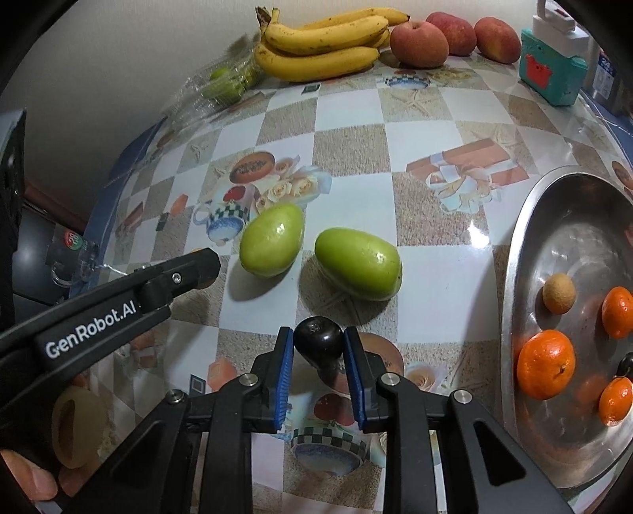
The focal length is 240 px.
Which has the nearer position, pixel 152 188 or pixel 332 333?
pixel 332 333

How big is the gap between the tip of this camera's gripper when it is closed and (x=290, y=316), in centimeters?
3.9

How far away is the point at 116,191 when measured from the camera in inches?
15.02

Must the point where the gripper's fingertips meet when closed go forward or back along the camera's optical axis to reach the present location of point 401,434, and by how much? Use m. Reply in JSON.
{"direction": "back", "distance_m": 0.077}

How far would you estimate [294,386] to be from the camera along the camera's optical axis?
146mm

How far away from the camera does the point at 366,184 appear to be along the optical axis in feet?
0.56

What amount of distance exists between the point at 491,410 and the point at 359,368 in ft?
0.34

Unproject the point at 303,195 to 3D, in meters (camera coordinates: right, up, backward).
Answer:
(-0.009, 0.061, -0.187)

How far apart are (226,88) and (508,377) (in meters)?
0.43

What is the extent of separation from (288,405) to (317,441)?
0.104 ft

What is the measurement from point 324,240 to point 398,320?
65mm

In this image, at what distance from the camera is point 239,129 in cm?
25.2

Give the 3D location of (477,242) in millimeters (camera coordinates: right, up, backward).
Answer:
(107, 20, -133)

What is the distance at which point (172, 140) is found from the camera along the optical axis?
1.065 ft

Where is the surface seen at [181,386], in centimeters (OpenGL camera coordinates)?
(-12.0, -10.3, -17.6)

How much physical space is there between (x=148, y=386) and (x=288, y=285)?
19.4 cm

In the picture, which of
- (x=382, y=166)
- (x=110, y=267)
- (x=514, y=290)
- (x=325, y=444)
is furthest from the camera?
(x=110, y=267)

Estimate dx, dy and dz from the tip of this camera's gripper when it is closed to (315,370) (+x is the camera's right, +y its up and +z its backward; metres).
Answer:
(-0.001, -0.026, -0.017)

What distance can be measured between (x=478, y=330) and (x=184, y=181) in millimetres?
334

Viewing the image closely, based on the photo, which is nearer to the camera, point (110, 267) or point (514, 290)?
point (514, 290)

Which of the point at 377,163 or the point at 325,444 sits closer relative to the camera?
the point at 325,444

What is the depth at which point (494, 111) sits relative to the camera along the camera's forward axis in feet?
0.48

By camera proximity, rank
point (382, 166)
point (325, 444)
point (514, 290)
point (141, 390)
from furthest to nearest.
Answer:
point (141, 390)
point (382, 166)
point (325, 444)
point (514, 290)

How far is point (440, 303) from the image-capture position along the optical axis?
133mm

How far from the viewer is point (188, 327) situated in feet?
0.62

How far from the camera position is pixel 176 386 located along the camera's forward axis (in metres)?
0.18

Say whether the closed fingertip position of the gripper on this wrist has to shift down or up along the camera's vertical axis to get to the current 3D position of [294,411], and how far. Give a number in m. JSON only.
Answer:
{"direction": "down", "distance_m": 0.055}
